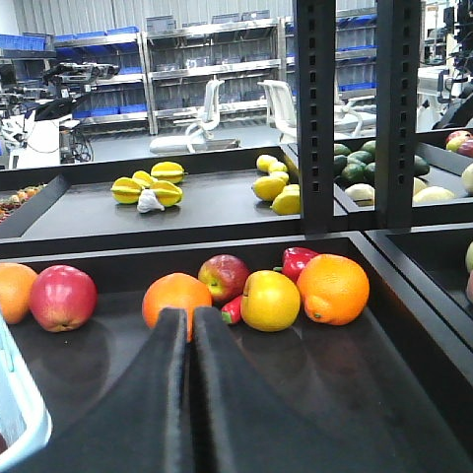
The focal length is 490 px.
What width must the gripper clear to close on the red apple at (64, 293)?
9.4 centimeters.
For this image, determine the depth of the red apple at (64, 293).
69.9 centimeters.
